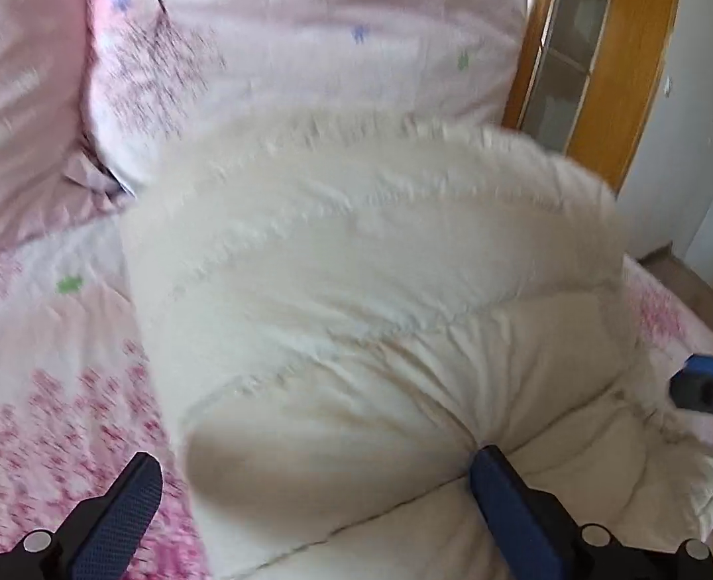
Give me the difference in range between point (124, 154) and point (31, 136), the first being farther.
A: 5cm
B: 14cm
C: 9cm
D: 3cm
C
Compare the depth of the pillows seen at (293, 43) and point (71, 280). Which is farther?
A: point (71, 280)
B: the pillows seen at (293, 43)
B
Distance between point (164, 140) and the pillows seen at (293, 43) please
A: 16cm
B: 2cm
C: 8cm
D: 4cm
A
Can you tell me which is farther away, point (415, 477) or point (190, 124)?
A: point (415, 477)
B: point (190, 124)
B
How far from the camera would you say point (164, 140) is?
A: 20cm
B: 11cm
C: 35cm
C
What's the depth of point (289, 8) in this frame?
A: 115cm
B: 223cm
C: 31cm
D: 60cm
C
